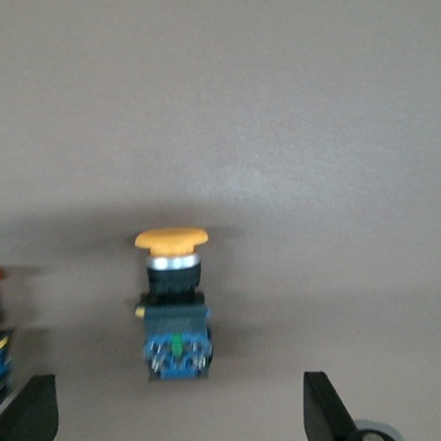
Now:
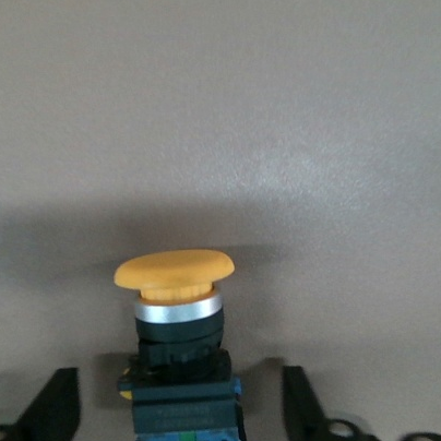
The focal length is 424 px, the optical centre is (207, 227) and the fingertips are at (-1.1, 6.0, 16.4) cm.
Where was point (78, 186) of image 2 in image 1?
[108, 184]
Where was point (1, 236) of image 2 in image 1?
[58, 217]
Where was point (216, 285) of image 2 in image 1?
[197, 248]
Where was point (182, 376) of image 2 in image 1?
[174, 300]
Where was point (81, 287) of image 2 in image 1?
[111, 249]
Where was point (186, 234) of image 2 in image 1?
[178, 218]
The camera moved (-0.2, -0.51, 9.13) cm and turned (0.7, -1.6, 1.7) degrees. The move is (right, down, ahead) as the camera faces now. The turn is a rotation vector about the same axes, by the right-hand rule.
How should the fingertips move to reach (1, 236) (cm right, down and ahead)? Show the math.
Match in image 1: (58, 217)
Lens distortion: small
With the camera's turn undone = (58, 217) rotated by (-0.7, 1.6, -1.7) degrees = (71, 226)
Shift in x = 71 - 1 = 70 px
Pixels from centre = 71 - 207 = -136 px
Depth = (focal length · move right - pixels from centre · move ahead) / shift = (424 · (-0.2) - (-136) · 9.13) / 70 = (-84.8 - (-1241.68)) / 70 = 1156.88 / 70 = 16.5 cm
Right of the camera = (x - centre x) · depth / focal length = (1 - 207) · 16.5 / 424 = -8.0 cm
Down from the camera = (y - centre y) · depth / focal length = (236 - 227) · 16.5 / 424 = 0.4 cm
Offset = (right, down, depth) - fingertips = (-8.0, 0.4, 16.5) - (-1.1, 6.0, 16.4) = (-6.9, -5.6, 0.1) cm
Between the fingers? no
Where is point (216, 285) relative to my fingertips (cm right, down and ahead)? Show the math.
Match in image 1: (197, 248)
Lens distortion: small
With the camera's turn undone = (197, 248) rotated by (-0.7, 1.6, -1.7) degrees = (210, 253)
Shift in y = 253 - 285 = -32 px
Pixels from centre = 253 - 227 = 26 px
Depth = (focal length · move down - pixels from centre · move ahead) / shift = (424 · (-0.51) - 26 · 9.13) / (-32) = (-216.24 - 237.38) / (-32) = -453.62 / (-32) = 14.2 cm
Right of the camera = (x - centre x) · depth / focal length = (216 - 207) · 14.2 / 424 = 0.3 cm
Down from the camera = (y - centre y) · depth / focal length = (285 - 227) · 14.2 / 424 = 1.9 cm
Offset = (right, down, depth) - fingertips = (0.3, 1.9, 14.2) - (-1.1, 6.0, 16.4) = (1.4, -4.1, -2.2) cm
Between the fingers? no
